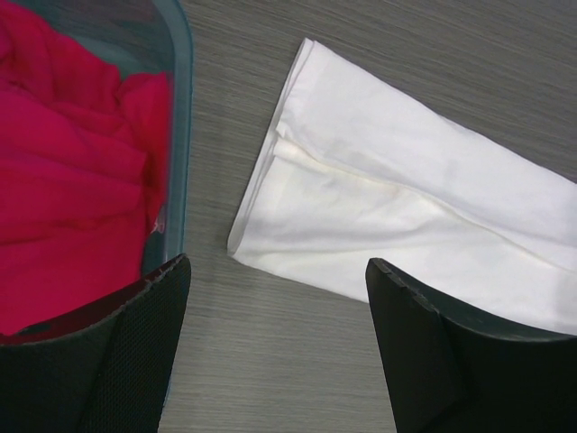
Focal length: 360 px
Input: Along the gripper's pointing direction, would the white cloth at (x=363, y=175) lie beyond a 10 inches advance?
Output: No.
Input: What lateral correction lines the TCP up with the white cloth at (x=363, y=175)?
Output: Right 3.1 inches.
